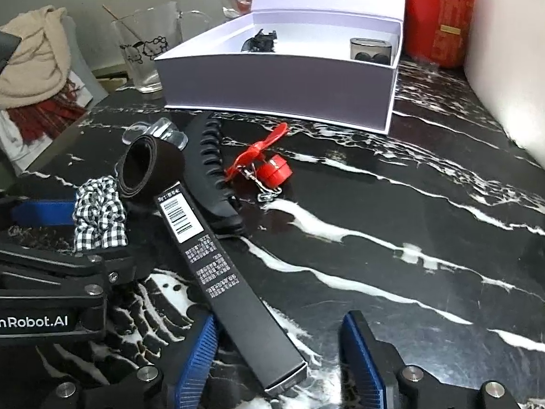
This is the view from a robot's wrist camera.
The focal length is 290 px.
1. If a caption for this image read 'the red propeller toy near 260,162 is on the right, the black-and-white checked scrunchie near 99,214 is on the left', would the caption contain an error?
no
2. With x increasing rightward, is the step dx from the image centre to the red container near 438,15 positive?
yes
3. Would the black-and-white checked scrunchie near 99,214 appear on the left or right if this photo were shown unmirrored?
left
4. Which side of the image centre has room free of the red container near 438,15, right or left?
left
